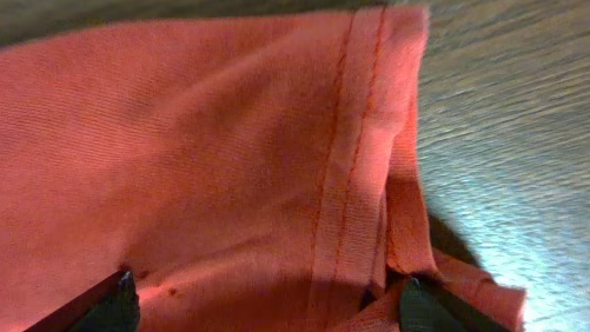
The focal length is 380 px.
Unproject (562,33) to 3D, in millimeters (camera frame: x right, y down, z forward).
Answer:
(69, -34, 102)

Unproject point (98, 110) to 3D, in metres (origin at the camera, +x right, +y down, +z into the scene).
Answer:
(-0.051, -0.014, 0.095)

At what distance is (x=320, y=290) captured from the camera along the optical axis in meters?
0.10

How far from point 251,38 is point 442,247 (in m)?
0.08

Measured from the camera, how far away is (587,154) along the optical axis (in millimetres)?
110

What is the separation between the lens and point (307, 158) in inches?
3.89

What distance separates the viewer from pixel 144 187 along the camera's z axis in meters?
0.10

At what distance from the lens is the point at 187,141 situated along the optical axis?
10.0cm

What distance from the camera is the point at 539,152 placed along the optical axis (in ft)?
0.36

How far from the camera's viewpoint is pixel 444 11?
9.9 cm

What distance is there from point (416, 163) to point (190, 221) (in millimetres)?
63

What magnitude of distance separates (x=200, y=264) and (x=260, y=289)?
0.02 meters

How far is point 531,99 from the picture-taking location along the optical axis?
10.6 cm

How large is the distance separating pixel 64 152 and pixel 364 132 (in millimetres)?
79

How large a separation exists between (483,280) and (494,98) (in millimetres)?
49

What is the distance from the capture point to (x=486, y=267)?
0.382 ft

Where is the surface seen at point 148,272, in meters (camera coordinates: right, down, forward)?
(-0.041, 0.030, 0.106)

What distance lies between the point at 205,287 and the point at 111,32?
7.3 centimetres
